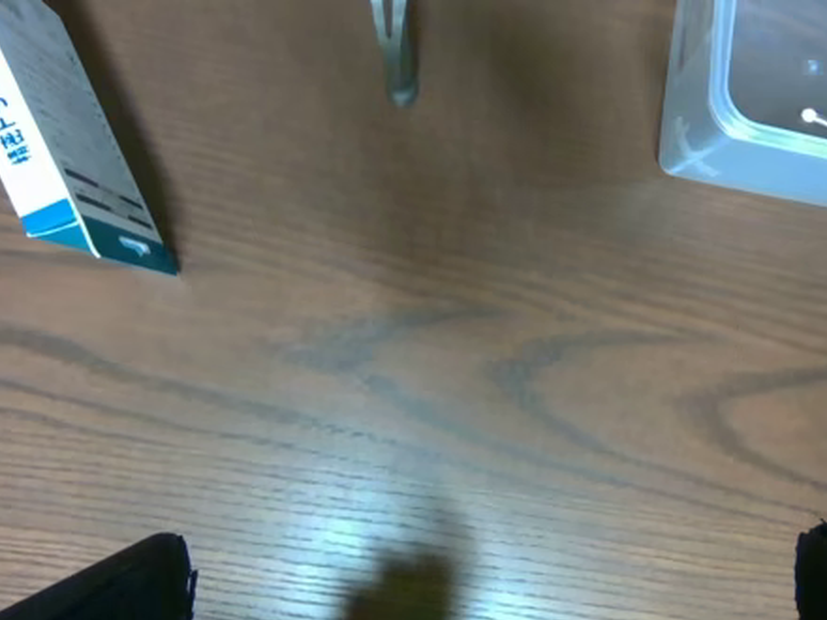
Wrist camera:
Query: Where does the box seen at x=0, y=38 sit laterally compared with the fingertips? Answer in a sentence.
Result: Compared with the fingertips, the box seen at x=0, y=38 sits off to the side by 20.1 cm left.
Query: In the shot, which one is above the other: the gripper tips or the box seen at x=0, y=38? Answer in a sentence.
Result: In the shot, the box seen at x=0, y=38 is above the gripper tips.
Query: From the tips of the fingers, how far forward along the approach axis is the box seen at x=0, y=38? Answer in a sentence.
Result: To be level with the box seen at x=0, y=38, the gripper must still advance 20.2 cm.
